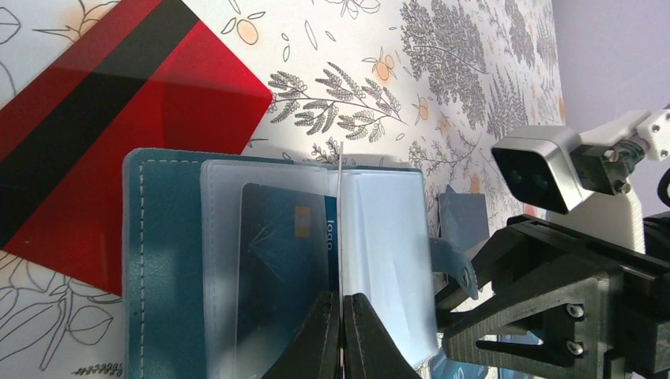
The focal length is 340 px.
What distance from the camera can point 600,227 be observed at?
18.2cm

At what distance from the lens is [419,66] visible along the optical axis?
0.748 ft

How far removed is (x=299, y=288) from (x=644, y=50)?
791 mm

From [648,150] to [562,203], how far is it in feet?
0.135

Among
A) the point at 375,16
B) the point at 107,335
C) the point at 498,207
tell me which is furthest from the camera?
the point at 498,207

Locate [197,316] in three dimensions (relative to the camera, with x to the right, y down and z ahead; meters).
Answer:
(-0.039, 0.036, 0.097)

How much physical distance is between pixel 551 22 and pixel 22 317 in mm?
782

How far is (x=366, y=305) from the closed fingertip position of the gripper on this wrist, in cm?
1.6

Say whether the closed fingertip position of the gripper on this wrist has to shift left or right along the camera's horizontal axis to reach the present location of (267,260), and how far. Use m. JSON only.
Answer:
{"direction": "left", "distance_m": 0.024}

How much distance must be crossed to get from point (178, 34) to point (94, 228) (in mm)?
64

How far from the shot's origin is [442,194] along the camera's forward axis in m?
0.233

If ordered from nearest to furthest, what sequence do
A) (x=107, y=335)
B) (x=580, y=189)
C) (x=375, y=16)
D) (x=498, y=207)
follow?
(x=107, y=335) < (x=580, y=189) < (x=375, y=16) < (x=498, y=207)

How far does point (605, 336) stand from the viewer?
0.544ft

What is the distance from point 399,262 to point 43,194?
5.36 inches

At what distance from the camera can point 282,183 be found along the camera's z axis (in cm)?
11.8

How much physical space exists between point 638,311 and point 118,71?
0.753 feet

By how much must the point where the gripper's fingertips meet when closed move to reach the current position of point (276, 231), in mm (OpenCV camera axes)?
(-22, -20, 19)

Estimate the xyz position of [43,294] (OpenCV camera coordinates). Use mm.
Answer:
(-69, 25, 80)

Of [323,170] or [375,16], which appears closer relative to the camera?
[323,170]

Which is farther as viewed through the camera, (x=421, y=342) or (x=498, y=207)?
(x=498, y=207)

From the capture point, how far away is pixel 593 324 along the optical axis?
164 millimetres

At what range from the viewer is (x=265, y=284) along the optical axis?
0.359 feet

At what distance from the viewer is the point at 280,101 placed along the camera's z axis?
13.8 cm

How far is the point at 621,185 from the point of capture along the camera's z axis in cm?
15.6

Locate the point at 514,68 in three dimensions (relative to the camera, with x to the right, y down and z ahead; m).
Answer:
(0.212, -0.143, 0.403)

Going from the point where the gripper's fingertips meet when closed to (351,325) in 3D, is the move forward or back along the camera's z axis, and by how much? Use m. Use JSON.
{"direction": "back", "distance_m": 0.022}

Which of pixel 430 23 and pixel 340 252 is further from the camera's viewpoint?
pixel 430 23
